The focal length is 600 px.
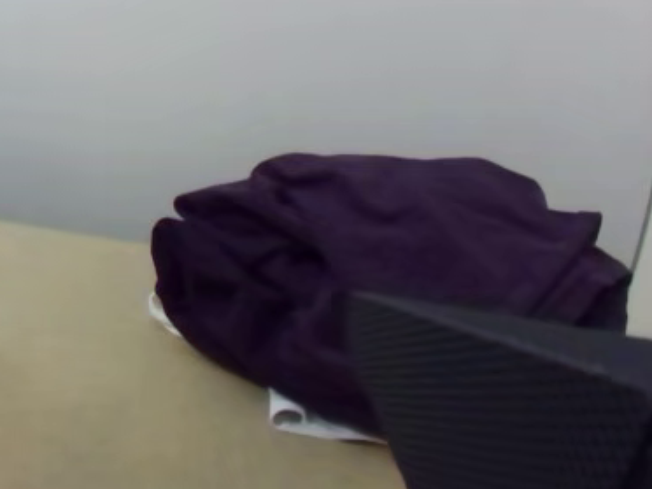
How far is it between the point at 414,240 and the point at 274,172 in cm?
11.2

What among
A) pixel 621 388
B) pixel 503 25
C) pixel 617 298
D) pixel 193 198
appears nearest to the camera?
pixel 621 388

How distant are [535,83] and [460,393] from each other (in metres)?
0.679

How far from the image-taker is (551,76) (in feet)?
2.234

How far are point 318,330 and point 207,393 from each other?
0.085 metres

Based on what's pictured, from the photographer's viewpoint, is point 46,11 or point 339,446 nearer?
point 339,446

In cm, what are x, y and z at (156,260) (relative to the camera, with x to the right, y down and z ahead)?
(-11.0, 1.1, 38.4)

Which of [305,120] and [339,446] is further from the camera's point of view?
[305,120]

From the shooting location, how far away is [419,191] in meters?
0.379

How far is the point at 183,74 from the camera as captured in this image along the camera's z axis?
62.2cm

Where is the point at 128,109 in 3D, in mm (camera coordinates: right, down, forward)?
(-216, -148, 627)

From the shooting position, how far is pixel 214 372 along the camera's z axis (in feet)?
1.228

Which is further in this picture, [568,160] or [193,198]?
[568,160]

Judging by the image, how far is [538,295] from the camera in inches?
12.41

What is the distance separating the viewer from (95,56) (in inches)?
23.68

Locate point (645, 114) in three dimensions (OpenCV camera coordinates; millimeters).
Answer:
(442, -150, 718)

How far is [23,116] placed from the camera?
0.612 m

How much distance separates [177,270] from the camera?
38.5cm

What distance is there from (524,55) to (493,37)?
4.7cm

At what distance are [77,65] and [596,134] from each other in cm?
64.1

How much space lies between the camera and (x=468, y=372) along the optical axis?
0.077 metres

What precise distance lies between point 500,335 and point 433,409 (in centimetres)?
1.9

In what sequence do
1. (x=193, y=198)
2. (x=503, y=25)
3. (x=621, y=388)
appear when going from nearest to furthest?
(x=621, y=388), (x=193, y=198), (x=503, y=25)
